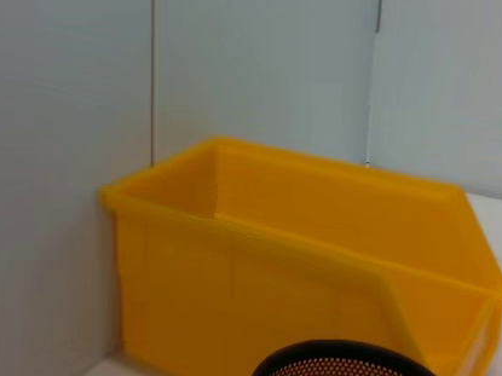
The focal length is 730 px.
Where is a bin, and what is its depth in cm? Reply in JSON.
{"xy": [311, 269], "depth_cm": 38.2}
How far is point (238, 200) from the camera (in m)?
0.551
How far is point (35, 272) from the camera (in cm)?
42.4
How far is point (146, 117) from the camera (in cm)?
48.9
